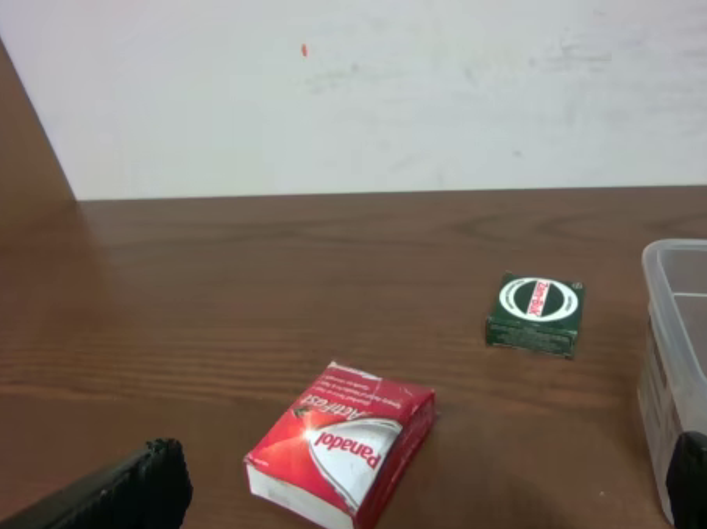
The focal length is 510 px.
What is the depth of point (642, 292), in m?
0.414
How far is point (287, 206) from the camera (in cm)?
61.9
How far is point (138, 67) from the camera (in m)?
0.584
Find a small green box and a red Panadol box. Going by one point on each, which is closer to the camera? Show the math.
Small green box: at (534, 319), depth ≈ 35.1 cm
Red Panadol box: at (330, 457), depth ≈ 25.4 cm
Depths: 25.4 < 35.1
Answer: red Panadol box
